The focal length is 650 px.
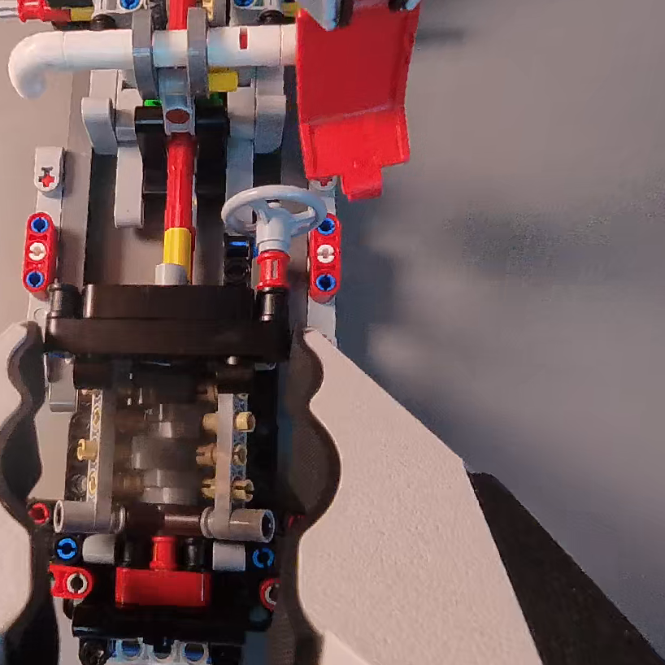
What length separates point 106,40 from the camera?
0.469ft

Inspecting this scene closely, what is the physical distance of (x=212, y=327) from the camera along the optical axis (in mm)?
140

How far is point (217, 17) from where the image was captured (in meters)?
0.179

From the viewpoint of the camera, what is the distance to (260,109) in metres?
0.180

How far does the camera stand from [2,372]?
0.334 ft
